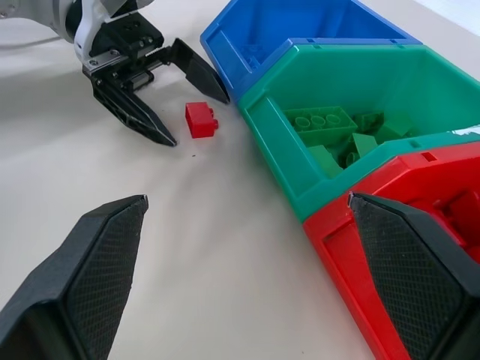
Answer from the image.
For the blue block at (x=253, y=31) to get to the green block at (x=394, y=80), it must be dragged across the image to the right.
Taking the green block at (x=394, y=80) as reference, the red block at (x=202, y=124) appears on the left side in the photo.
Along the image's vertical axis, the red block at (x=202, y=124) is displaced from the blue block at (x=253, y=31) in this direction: down.
